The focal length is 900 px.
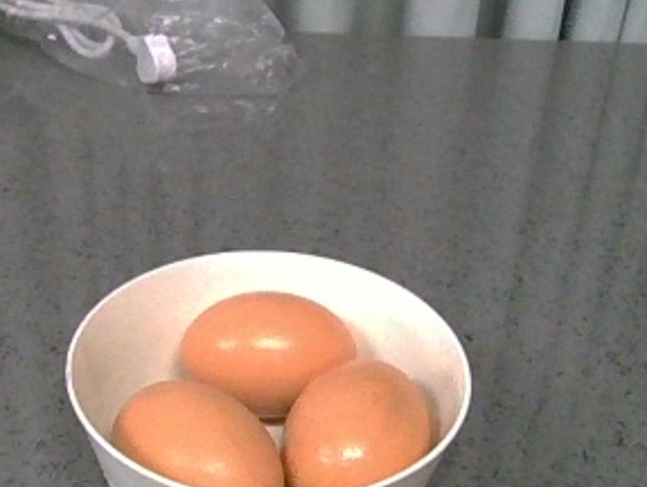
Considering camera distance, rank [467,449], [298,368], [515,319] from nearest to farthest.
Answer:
1. [298,368]
2. [467,449]
3. [515,319]

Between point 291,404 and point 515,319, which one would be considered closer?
point 291,404

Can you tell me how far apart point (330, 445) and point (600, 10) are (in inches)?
22.68

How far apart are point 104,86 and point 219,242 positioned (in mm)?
226

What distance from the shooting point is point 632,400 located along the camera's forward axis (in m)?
0.336

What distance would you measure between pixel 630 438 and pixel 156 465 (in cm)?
16.8

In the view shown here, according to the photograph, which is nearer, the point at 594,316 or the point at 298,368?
the point at 298,368

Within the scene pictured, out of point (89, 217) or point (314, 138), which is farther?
point (314, 138)

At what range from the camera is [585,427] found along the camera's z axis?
32.1cm

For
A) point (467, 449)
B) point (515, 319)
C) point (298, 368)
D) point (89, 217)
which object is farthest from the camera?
point (89, 217)

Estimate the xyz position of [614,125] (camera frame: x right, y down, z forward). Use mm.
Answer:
(179, -74, 584)

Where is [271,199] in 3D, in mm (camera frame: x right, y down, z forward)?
(-27, -22, 462)

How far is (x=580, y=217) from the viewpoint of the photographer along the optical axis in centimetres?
46.5

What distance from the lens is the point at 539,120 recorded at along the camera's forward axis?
0.582 metres

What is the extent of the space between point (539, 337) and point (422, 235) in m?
0.089

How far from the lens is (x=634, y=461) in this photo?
12.13 inches

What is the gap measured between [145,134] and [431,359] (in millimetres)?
297

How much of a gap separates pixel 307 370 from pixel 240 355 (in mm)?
22

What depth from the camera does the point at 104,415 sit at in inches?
10.49

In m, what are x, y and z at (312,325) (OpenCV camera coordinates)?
(-0.004, 0.026, 0.288)

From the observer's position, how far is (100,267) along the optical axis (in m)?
0.391

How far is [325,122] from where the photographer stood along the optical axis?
559mm

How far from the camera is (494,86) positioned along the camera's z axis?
0.634 metres
